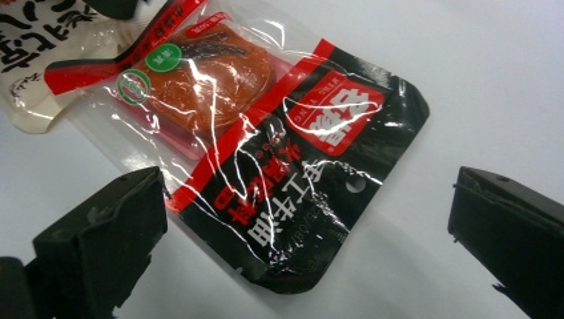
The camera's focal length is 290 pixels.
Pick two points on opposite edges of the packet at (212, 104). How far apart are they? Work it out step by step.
Physical size ≈ 14.4 cm
Edges: (129, 49), (365, 206)
Size in pixels = sqrt((365 - 129)^2 + (206 - 49)^2) = 283 px
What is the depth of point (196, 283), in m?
0.123
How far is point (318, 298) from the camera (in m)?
0.116
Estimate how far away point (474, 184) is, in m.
0.077
